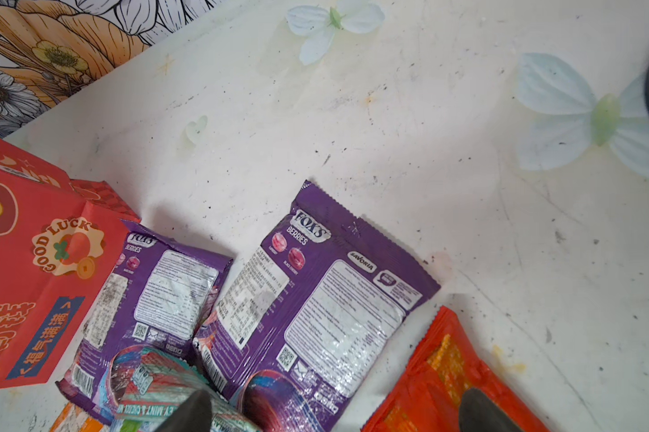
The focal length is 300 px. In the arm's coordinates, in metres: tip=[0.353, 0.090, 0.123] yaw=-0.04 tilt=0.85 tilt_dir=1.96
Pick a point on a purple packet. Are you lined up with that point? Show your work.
Purple packet: at (295, 333)
Where the gripper would land, going straight down: (401, 369)
Error right in the picture ≈ -0.067 m
Error up in the picture ≈ 0.019 m
Picture right, in the arm's axes = (cos(yaw), sin(yaw)) = (cos(-0.04), sin(-0.04)) = (0.999, -0.040)
Picture up, in the arm's axes = (-sin(yaw), cos(yaw)) = (0.040, 0.999)
Move = error right * picture right + error up * picture up = -0.067 * (0.999, -0.040) + 0.019 * (0.040, 0.999) = (-0.066, 0.022) m
Target = tip + move = (0.353, 0.090) + (-0.066, 0.022) = (0.287, 0.112) m
Distance to move = sqrt((-0.066)^2 + 0.022^2) = 0.070 m
Lined up (within 0.02 m)? 0.070 >= 0.02, so no
